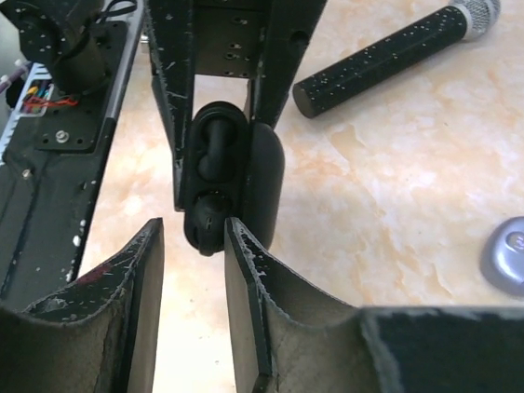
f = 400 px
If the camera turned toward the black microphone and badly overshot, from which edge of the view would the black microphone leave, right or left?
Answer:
Left
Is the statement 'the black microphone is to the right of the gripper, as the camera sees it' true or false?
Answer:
True
